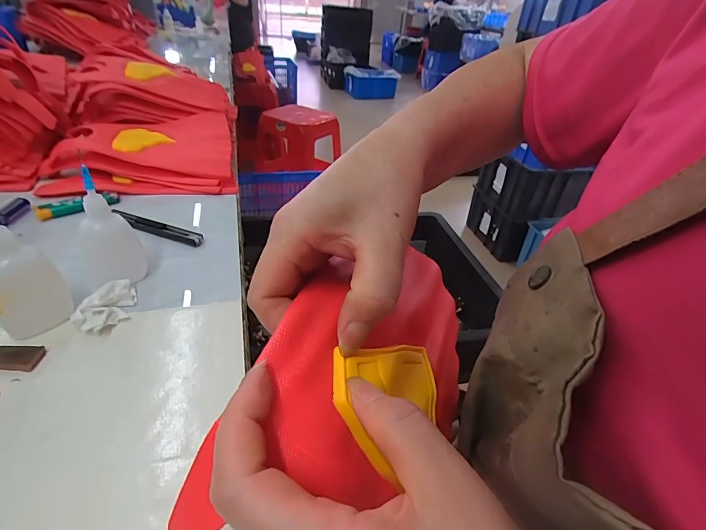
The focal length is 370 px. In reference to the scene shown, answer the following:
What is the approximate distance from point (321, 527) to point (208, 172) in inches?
17.90

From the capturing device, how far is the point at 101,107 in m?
0.571

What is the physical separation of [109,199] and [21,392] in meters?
0.257

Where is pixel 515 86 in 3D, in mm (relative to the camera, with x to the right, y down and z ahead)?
(123, -135, 283)

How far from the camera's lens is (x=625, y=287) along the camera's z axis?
0.469 feet

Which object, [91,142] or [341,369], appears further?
[91,142]

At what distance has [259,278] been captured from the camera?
0.587ft

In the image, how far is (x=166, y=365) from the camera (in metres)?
0.263

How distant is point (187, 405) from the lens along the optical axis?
240 mm

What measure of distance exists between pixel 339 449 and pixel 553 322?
0.350 feet

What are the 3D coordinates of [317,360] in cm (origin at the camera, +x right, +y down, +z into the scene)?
(-1.6, 4.4, 17.1)

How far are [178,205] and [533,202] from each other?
5.103ft

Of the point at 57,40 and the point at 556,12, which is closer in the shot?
the point at 57,40

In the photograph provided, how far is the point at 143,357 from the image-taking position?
0.267m

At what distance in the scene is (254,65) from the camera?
215.9cm

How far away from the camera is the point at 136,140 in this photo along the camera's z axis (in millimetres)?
497

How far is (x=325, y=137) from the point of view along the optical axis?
1.884 m

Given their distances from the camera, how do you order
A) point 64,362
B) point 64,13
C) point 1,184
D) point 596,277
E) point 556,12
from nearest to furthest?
point 596,277 → point 64,362 → point 1,184 → point 64,13 → point 556,12

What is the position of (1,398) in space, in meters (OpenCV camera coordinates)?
(-0.220, 0.084, 0.235)

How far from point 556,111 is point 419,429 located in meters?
0.236

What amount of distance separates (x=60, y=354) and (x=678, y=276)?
0.351 m

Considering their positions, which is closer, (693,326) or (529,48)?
(693,326)

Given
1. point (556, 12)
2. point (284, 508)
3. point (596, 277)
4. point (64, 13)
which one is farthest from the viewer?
point (556, 12)
